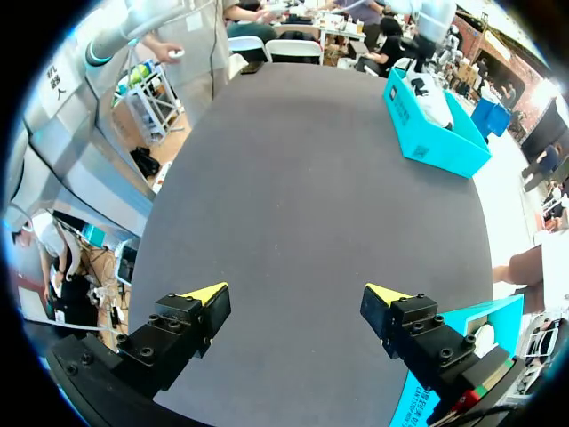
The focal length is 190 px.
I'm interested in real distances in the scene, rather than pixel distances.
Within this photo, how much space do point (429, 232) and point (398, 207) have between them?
10.1 centimetres

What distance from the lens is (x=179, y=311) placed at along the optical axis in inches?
2.42

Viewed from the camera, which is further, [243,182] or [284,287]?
[243,182]

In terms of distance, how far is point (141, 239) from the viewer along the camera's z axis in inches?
13.50

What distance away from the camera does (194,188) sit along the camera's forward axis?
398 millimetres

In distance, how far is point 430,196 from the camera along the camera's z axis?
397 millimetres

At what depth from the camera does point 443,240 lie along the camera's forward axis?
1.149 feet

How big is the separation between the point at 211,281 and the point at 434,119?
2.209ft

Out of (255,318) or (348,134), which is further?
(348,134)

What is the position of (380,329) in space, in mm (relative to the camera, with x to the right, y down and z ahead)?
(44, 58, 78)

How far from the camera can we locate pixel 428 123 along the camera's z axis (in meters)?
0.317

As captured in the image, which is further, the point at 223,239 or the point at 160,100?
the point at 160,100

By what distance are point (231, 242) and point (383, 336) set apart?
32.5cm

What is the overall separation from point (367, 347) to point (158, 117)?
2.391 meters

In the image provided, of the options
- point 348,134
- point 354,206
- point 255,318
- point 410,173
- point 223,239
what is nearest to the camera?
point 255,318

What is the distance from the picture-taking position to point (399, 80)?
411mm

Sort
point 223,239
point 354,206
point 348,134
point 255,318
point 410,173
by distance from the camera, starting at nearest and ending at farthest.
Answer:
point 255,318 < point 223,239 < point 354,206 < point 410,173 < point 348,134

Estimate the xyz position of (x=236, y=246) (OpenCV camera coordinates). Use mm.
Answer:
(-115, 54, 346)

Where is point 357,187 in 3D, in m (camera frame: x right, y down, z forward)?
(0.137, -0.071, 0.400)

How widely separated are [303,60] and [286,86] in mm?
885

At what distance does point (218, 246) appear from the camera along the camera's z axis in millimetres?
345

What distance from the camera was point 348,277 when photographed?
326 millimetres

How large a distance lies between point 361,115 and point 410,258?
45.2cm
